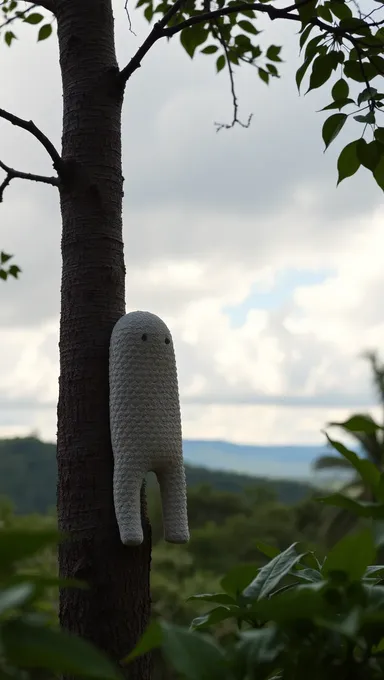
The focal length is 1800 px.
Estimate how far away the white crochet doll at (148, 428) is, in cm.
300.0
